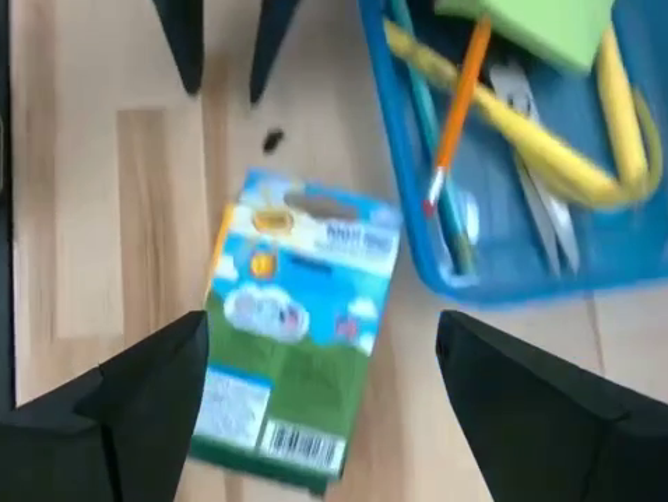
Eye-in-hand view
What's the approach-axis offset to the box at column 308, row 245 from the fingertips? Give it in m.
=> 0.080
Is the box at column 308, row 245 left or right of the gripper, and by how much? Give it in m. Count left as positive.
=> 0.001
